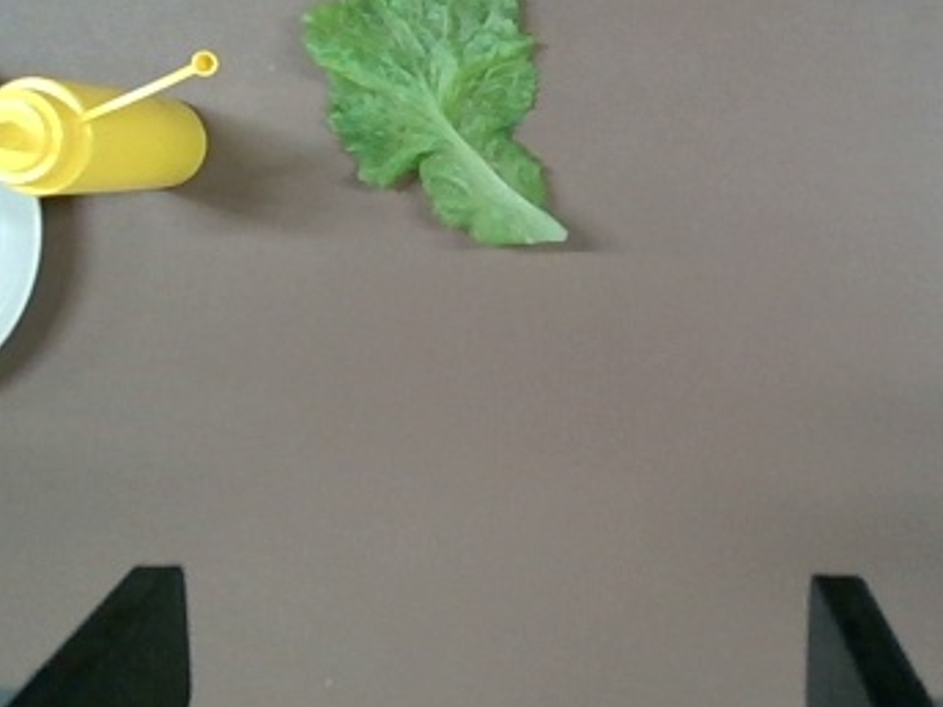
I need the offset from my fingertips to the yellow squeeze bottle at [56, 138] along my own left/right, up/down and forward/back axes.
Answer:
19.1cm to the left, 5.9cm up and 26.1cm forward
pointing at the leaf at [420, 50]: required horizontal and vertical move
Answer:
6.6cm to the left and 9.8cm up
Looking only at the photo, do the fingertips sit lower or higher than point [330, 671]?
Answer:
higher
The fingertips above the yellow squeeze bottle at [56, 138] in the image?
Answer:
no
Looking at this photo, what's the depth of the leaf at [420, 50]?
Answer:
54.5cm
